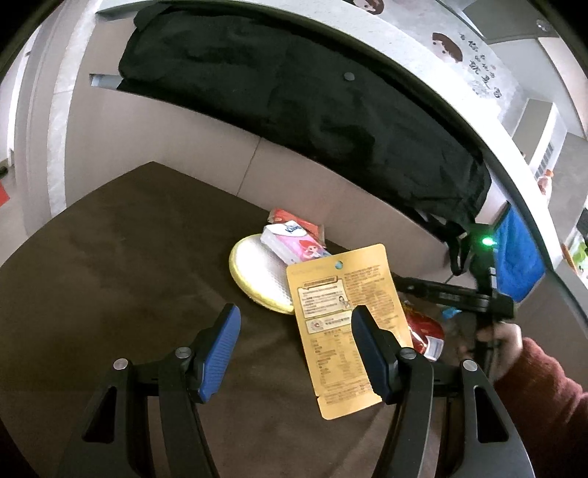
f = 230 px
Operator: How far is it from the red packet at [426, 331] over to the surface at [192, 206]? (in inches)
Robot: 12.0 inches
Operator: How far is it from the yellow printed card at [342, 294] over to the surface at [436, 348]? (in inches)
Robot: 5.0 inches
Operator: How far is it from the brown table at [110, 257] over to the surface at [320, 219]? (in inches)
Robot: 11.4 inches
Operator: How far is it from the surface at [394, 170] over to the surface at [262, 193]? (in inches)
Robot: 7.8 inches
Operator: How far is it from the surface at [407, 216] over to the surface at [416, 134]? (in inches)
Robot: 5.4 inches
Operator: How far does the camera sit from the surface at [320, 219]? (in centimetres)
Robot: 35.2 centimetres
